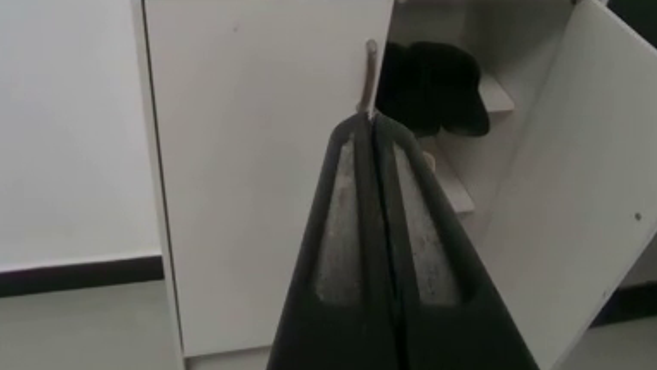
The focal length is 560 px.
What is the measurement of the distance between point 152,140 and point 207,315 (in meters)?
0.348

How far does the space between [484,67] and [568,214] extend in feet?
0.891

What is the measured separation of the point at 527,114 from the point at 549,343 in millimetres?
333

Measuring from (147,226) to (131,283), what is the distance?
5.92 inches

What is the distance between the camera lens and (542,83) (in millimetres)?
744

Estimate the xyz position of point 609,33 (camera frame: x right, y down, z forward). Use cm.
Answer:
(31.4, -17.0, 62.2)

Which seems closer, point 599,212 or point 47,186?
point 599,212

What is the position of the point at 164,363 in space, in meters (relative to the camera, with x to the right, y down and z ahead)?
(-0.305, 0.329, 1.050)

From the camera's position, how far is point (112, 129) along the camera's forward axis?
2.993ft

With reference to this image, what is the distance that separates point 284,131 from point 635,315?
1.030m

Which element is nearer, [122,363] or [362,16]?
[362,16]

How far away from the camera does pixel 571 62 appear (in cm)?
68.6

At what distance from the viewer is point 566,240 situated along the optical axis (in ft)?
2.479

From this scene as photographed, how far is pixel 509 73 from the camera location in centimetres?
81.2

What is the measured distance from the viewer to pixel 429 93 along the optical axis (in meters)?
0.769

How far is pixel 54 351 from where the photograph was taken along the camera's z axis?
1033 mm

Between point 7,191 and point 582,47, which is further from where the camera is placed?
point 7,191

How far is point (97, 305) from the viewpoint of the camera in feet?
3.616

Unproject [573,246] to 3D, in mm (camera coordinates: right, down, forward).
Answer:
(322, 81, 748)

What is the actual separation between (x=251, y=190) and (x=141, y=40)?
23.7cm

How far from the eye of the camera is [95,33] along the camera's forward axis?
79.4cm
